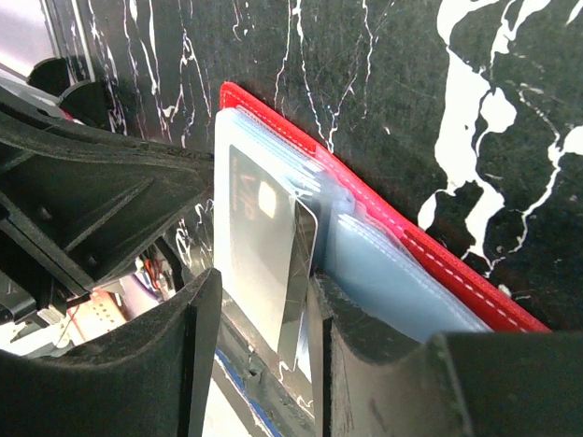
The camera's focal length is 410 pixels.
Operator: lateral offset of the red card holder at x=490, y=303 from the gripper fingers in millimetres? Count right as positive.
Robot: 58
